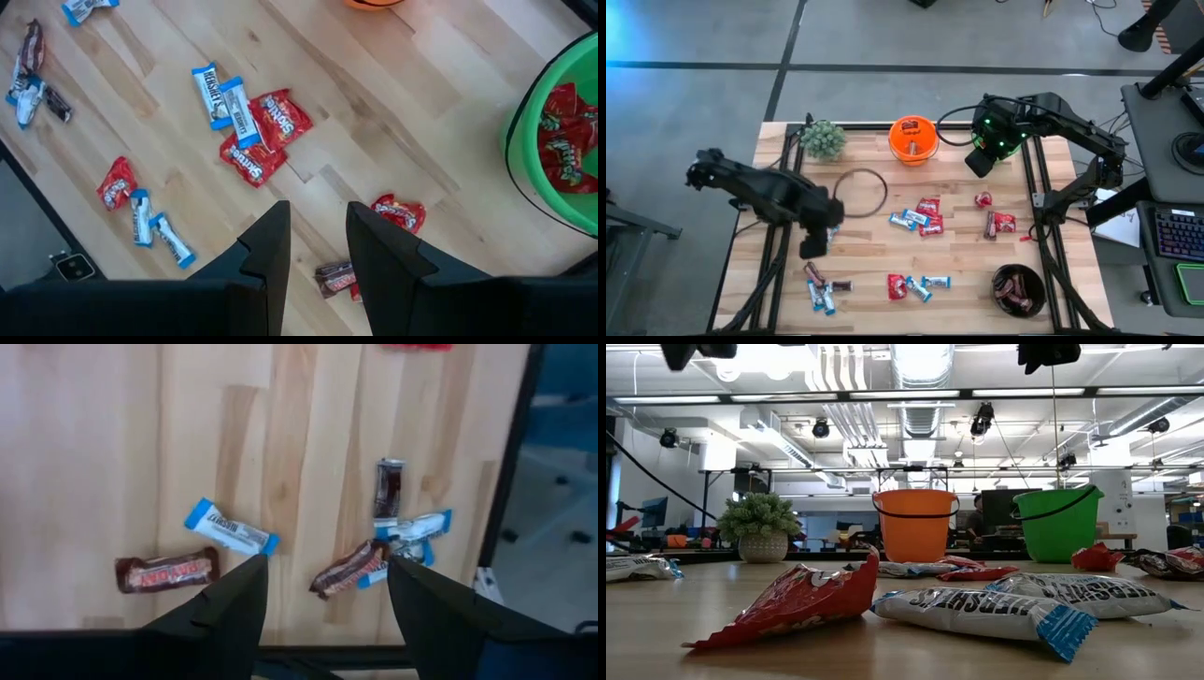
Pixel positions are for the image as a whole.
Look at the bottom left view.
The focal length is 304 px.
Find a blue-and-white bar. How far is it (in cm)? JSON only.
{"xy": [230, 527], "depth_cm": 29.5}
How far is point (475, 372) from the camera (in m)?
0.321
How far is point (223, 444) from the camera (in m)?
0.295
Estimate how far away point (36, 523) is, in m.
0.283
